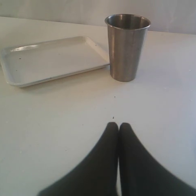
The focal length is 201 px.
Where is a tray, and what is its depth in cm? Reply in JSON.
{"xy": [51, 59], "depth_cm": 52.4}
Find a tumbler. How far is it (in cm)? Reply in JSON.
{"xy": [127, 47], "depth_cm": 38.4}
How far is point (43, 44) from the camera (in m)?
0.574
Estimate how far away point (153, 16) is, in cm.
70.6
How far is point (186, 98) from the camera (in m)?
0.416
